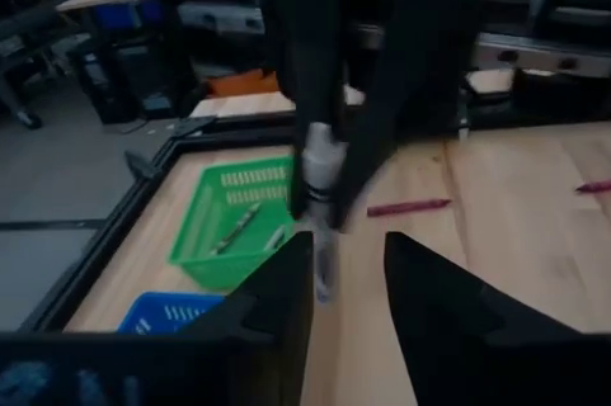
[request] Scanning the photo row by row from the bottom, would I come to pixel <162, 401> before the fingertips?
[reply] yes
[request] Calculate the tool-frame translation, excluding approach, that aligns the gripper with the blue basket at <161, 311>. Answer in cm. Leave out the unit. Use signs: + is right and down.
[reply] -14.2, 16.3
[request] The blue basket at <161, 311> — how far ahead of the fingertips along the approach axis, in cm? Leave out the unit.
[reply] 18.6
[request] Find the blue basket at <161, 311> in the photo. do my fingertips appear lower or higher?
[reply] higher
